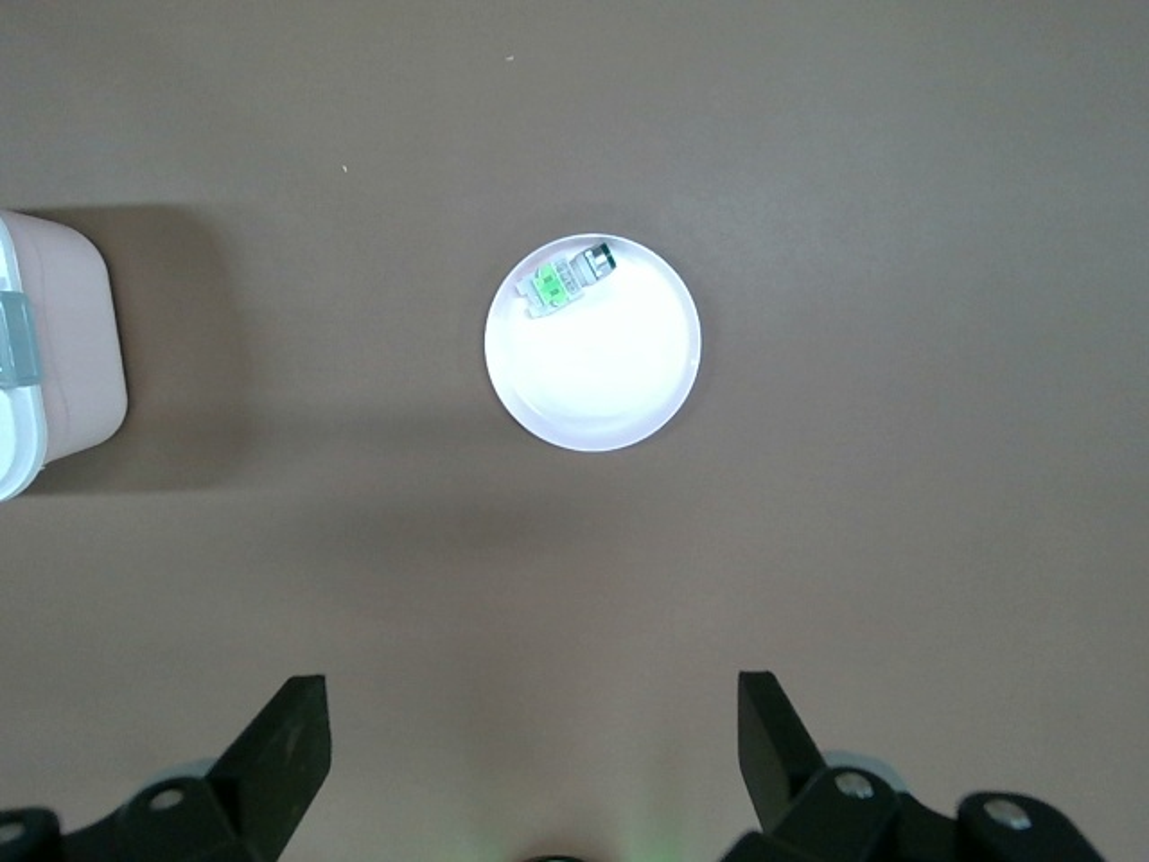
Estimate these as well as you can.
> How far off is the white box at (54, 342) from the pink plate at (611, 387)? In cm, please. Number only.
44.0
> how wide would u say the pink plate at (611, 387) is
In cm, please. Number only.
18.6
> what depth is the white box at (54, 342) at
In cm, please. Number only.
52.7
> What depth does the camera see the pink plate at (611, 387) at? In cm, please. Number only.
61.4
